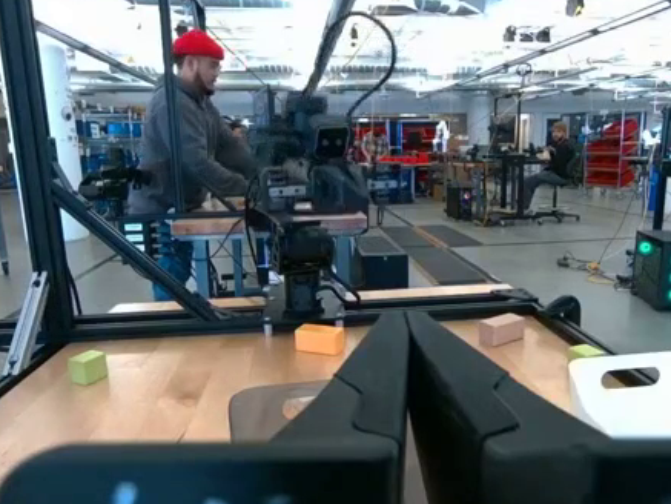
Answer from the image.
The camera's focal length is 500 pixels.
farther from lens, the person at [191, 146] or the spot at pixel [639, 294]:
The spot at pixel [639, 294]
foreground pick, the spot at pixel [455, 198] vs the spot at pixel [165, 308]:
The spot at pixel [165, 308]
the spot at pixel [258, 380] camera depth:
2 feet
